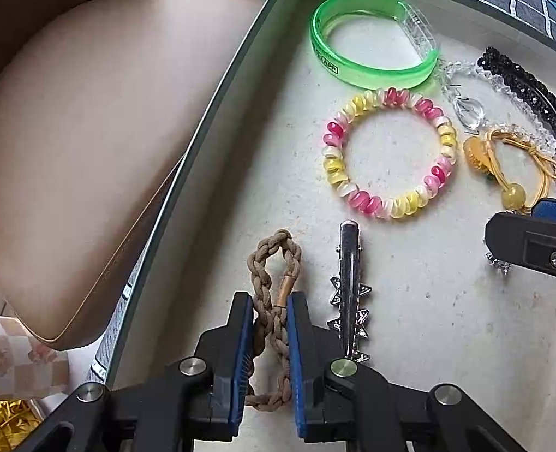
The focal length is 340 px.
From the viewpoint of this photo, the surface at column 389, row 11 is 17.6 cm away.
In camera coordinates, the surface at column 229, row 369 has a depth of 8.1 cm.
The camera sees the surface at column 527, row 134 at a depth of 15.6 cm.
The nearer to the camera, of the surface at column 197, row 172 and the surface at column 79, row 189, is the surface at column 197, row 172.
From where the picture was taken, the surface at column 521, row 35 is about 15.0 cm away.
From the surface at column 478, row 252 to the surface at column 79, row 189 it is 34.0 cm.
